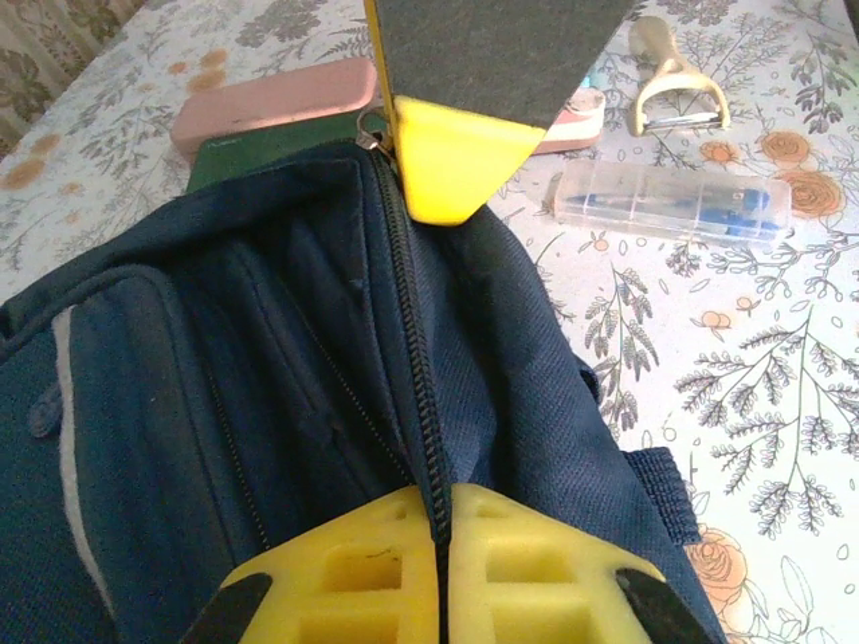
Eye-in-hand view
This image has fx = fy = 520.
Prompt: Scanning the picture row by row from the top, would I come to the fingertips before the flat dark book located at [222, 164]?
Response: Nope

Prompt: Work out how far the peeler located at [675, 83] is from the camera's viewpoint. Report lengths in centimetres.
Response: About 34.8 centimeters

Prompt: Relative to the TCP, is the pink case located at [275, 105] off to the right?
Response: Nope

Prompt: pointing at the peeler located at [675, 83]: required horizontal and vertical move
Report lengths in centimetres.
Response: Right 15.9 centimeters, up 6.4 centimeters

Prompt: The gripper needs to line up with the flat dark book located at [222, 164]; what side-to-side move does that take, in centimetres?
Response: Left 15.5 centimeters

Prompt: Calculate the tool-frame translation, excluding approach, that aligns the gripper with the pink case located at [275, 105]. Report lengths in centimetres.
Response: Left 12.3 centimeters, up 4.8 centimeters

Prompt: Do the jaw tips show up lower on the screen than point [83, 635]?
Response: Nope

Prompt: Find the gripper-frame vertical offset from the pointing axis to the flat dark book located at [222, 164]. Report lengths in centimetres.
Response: Up 1.1 centimeters

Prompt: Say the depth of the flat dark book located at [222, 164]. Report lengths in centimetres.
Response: About 37.3 centimeters

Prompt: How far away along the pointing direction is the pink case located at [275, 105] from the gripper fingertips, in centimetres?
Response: About 35.7 centimeters

